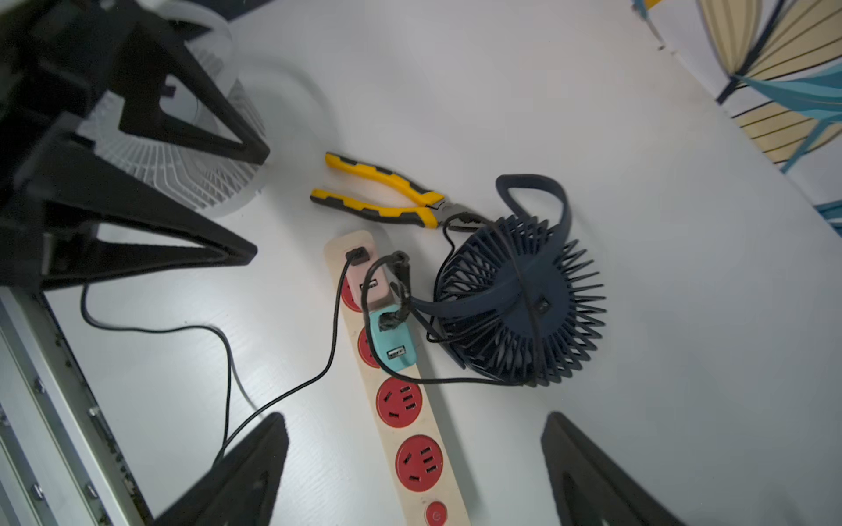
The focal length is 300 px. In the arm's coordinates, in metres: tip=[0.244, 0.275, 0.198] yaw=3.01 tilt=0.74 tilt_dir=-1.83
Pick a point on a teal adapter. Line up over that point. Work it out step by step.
Teal adapter: at (394, 342)
Spot straight below the gripper: (392, 378)
Error right in the image ≈ -0.002 m
Error up in the image ≈ 0.026 m
Image right, in the arm's axes = (cos(yaw), sin(yaw)) = (cos(3.01), sin(3.01)) = (-0.991, 0.131)
Image up, in the arm's axes = (-sin(yaw), cos(yaw)) = (-0.131, -0.991)
Move = error right × image right + error up × image up = -0.002 × (-0.991, 0.131) + 0.026 × (-0.131, -0.991) = (-0.001, -0.026) m
Goal = tip + move = (0.244, 0.275) + (-0.001, -0.026) = (0.243, 0.249) m
Length of the move = √((-0.001)² + (-0.026)²) = 0.026 m
Lined up to begin with (within 0.02 m)? 0.026 ≥ 0.02, so no
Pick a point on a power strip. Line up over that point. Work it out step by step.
Power strip: at (401, 410)
Spot straight below the gripper: (392, 378)
Error right in the image ≈ 0.008 m
Error up in the image ≈ -0.022 m
Image right, in the arm's axes = (cos(yaw), sin(yaw)) = (cos(3.01), sin(3.01)) = (-0.991, 0.131)
Image up, in the arm's axes = (-sin(yaw), cos(yaw)) = (-0.131, -0.991)
Move = error right × image right + error up × image up = 0.008 × (-0.991, 0.131) + (-0.022) × (-0.131, -0.991) = (-0.005, 0.023) m
Goal = tip + move = (0.244, 0.275) + (-0.005, 0.023) = (0.239, 0.298) m
Length of the move = √((-0.005)² + 0.023²) = 0.024 m
Lined up to begin with (within 0.02 m)? 0.024 ≥ 0.02, so no
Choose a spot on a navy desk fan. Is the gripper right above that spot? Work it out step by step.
Navy desk fan: at (515, 314)
Spot straight below the gripper: (392, 378)
Error right in the image ≈ 0.090 m
Error up in the image ≈ 0.047 m
Image right, in the arm's axes = (cos(yaw), sin(yaw)) = (cos(3.01), sin(3.01)) = (-0.991, 0.131)
Image up, in the arm's axes = (-sin(yaw), cos(yaw)) = (-0.131, -0.991)
Move = error right × image right + error up × image up = 0.090 × (-0.991, 0.131) + 0.047 × (-0.131, -0.991) = (-0.095, -0.035) m
Goal = tip + move = (0.244, 0.275) + (-0.095, -0.035) = (0.149, 0.240) m
Length of the move = √((-0.095)² + (-0.035)²) = 0.101 m
Lined up (within 0.02 m)? 0.101 ≥ 0.02, so no
